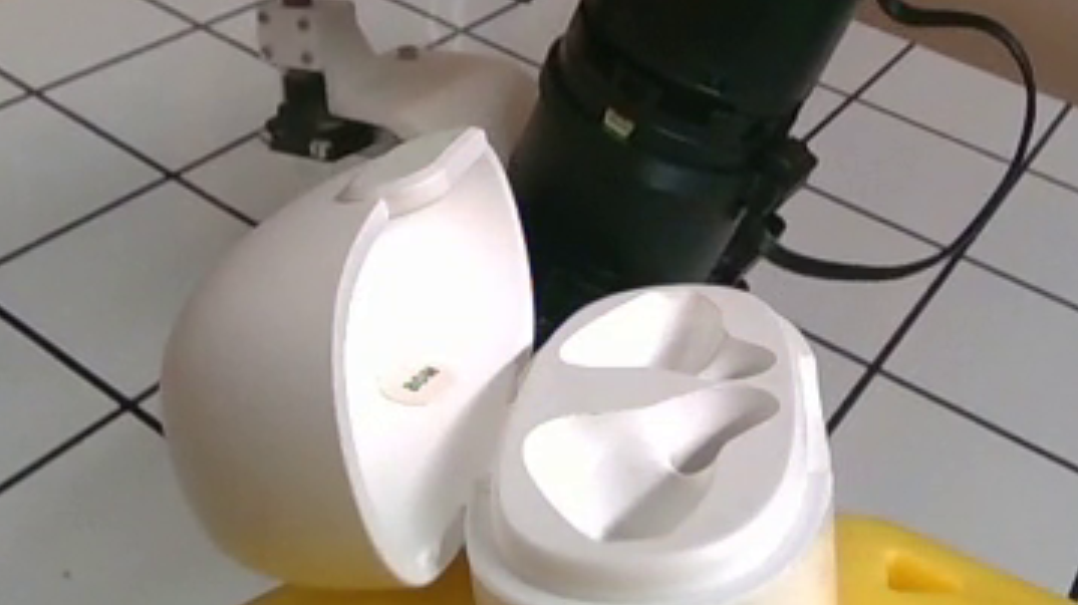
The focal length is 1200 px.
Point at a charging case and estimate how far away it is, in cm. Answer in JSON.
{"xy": [359, 389], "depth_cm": 6.4}
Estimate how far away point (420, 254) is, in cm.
8.2
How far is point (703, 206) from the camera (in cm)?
26.5
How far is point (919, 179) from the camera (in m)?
0.607
